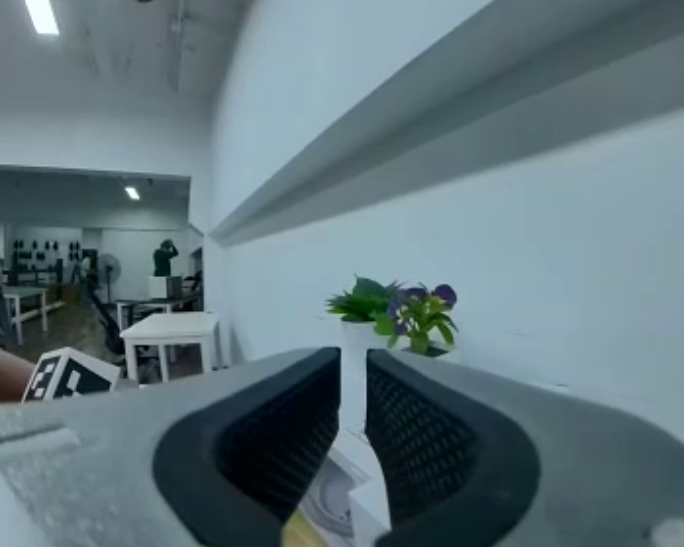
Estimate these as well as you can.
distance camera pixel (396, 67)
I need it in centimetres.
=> Around 38.5 centimetres.
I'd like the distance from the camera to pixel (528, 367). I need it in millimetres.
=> Its depth is about 431 millimetres.
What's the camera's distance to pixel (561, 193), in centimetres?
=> About 35.1 centimetres.
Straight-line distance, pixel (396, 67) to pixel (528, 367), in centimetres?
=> That's roughly 52.4 centimetres.
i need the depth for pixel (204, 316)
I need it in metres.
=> I'd estimate 2.418 metres.
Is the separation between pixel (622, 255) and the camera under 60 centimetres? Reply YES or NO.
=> YES
